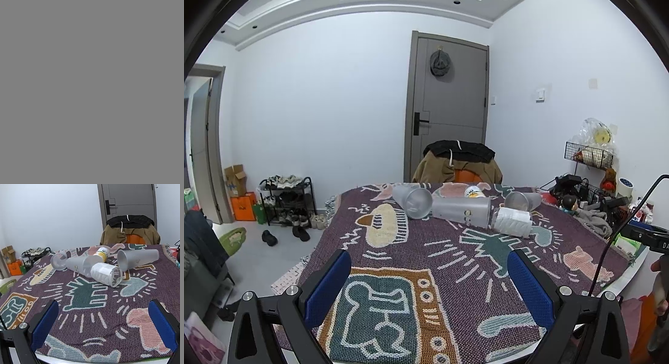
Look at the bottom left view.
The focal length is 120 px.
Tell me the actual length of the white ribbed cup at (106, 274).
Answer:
4.4 inches
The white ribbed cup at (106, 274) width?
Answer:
2.7 inches
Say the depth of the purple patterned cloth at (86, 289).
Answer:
15.7 inches
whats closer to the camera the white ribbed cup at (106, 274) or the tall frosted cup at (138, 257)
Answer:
the white ribbed cup
